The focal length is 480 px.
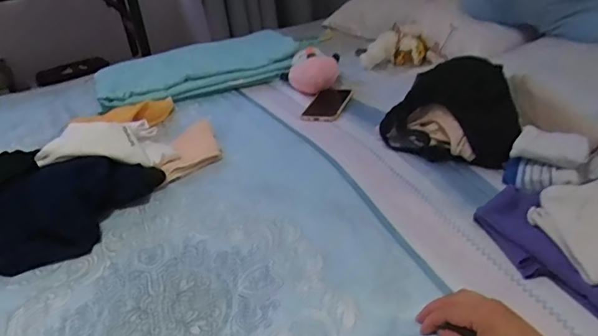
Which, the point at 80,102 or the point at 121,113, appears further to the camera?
the point at 80,102

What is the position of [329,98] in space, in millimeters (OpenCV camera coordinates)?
(71, -159, 1106)

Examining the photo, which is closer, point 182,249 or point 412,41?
point 182,249

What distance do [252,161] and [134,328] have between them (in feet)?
1.18

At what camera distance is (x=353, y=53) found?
1.21m

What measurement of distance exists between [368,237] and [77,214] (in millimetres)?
410

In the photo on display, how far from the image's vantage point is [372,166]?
78.9cm

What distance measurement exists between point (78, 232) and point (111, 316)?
0.535 ft

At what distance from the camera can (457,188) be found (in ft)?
2.30

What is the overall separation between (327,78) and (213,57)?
0.32 m

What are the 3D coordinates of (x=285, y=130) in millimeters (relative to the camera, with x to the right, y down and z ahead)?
(-26, -72, 936)

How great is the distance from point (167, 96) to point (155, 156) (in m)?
0.32

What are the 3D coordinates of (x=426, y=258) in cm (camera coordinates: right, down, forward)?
(16.1, 11.4, 60.7)

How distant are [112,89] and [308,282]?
757mm

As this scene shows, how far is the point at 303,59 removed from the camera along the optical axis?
1.05m

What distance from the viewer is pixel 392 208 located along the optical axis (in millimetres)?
713

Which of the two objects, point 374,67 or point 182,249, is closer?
point 182,249

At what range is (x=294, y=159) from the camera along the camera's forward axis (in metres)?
0.82

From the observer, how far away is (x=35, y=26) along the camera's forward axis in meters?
1.87

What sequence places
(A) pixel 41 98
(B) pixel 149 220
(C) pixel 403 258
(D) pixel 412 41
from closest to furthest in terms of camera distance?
1. (C) pixel 403 258
2. (B) pixel 149 220
3. (D) pixel 412 41
4. (A) pixel 41 98

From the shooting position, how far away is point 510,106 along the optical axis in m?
0.81

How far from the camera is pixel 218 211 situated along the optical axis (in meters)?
0.72

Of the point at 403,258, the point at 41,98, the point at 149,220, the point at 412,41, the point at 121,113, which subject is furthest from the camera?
the point at 41,98
